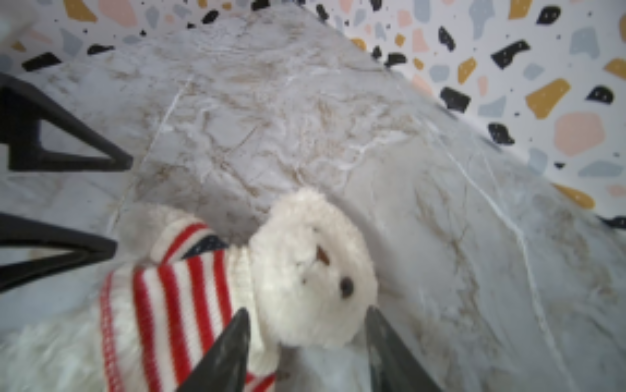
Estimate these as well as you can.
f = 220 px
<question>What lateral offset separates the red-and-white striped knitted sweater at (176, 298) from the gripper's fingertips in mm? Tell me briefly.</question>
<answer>86 millimeters to the left, roughly.</answer>
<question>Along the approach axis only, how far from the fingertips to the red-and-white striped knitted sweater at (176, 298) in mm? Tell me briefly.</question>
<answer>Around 41 millimeters forward.</answer>
